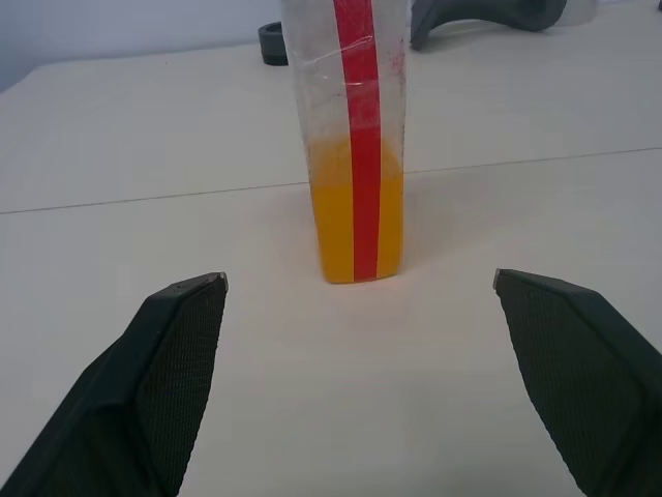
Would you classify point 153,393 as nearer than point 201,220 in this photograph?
Yes

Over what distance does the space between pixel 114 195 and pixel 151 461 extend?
0.256m

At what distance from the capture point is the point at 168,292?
0.082 meters

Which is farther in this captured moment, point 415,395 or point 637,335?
point 415,395

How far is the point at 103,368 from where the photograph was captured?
6.2 centimetres

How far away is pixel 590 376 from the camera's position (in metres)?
0.068

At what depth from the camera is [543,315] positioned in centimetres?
8.1

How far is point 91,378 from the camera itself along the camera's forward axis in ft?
0.199

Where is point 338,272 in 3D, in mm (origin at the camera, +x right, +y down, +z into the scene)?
(4, 9, 189)

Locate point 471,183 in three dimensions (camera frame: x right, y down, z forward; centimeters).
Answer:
(8.5, -4.2, 24.8)

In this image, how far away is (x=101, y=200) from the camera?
272 millimetres

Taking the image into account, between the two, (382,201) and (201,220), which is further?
(201,220)

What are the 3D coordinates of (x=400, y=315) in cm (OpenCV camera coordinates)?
(3.0, 2.7, 17.6)

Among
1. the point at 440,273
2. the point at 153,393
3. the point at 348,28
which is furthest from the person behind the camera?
the point at 440,273

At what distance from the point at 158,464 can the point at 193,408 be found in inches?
0.55

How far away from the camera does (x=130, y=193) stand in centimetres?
27.5

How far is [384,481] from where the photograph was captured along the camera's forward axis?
12.3cm

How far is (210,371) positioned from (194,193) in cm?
20.0

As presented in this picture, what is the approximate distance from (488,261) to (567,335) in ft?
0.418

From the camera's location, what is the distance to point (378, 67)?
0.140m

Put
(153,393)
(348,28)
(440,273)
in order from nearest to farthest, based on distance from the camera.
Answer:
(153,393) < (348,28) < (440,273)

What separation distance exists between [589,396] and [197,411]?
0.071 m

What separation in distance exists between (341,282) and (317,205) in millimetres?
41
